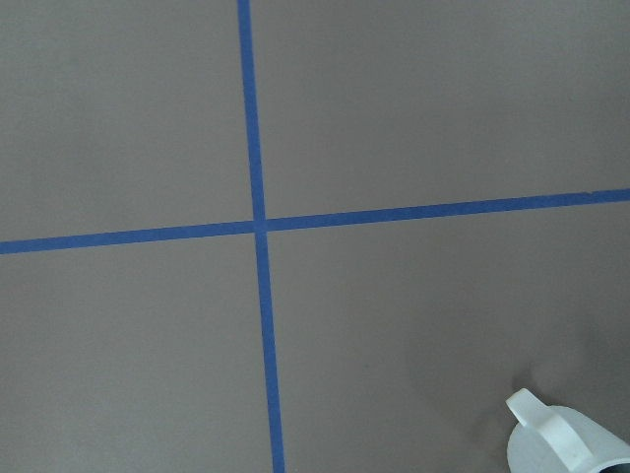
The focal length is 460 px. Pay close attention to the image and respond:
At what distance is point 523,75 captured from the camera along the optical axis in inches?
14.47

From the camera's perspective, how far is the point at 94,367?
0.375 meters

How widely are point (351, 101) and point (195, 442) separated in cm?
30.6

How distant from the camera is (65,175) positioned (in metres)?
0.371

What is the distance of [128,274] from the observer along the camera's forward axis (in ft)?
1.224

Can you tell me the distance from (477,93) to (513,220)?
4.18 inches

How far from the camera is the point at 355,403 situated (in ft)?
1.232

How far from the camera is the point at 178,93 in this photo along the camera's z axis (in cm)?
36.9

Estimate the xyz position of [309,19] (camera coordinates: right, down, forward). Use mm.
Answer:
(-5, -176, 367)

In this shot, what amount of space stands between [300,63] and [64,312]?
0.279 m

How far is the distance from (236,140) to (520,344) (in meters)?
0.284

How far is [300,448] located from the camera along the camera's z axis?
0.376 metres

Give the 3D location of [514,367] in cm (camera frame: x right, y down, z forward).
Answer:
(16.2, 10.4, 37.4)

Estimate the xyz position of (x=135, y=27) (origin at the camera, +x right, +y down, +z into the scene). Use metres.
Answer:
(-0.145, -0.171, 0.368)

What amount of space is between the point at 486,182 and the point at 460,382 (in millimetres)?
164

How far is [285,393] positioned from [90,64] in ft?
1.019

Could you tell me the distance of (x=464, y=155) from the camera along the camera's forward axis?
370mm

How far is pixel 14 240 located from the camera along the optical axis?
0.373 m
